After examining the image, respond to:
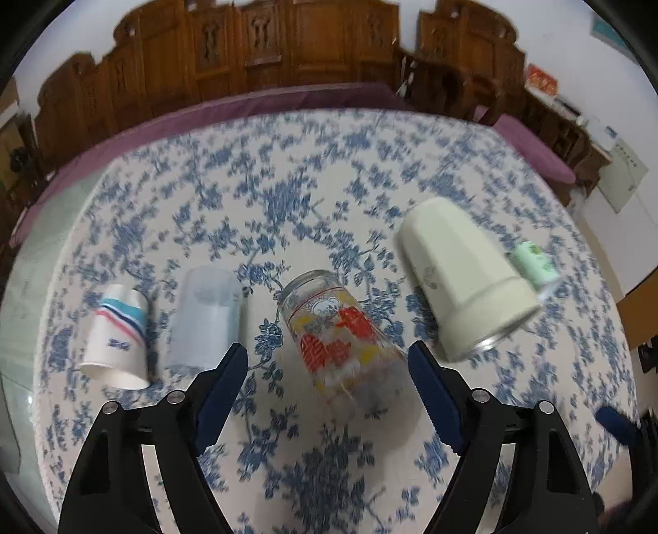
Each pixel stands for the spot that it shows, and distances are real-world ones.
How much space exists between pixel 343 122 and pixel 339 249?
0.316m

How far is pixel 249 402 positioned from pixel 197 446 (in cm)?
14.1

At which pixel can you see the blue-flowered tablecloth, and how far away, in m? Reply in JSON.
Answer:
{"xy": [321, 460], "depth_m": 0.161}

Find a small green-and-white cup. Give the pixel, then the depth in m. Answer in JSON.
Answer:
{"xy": [535, 263], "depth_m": 0.205}

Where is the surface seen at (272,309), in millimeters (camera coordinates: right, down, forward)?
(-52, 28, 227)

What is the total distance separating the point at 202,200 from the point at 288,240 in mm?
150

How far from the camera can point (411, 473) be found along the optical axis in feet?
0.503

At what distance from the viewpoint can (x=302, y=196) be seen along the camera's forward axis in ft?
0.999

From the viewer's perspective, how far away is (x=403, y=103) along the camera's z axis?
2.506 feet

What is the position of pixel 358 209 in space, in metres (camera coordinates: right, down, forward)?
(0.036, -0.084, 0.295)

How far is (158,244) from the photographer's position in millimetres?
265

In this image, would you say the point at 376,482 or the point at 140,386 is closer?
the point at 376,482

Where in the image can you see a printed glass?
(341,337)

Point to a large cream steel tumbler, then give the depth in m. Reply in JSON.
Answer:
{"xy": [465, 279], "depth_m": 0.165}

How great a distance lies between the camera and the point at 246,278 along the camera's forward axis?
9.57 inches

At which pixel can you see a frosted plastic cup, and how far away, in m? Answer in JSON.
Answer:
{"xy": [206, 316], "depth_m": 0.172}

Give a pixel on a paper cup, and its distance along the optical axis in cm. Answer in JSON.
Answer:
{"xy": [117, 335], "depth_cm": 15.4}

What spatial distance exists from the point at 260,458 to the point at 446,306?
0.188 metres

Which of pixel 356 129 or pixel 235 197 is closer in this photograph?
pixel 235 197

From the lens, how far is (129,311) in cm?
17.7

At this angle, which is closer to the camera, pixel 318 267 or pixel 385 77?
pixel 318 267

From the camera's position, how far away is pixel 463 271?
16.8 cm

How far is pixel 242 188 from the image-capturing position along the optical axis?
1.028 feet
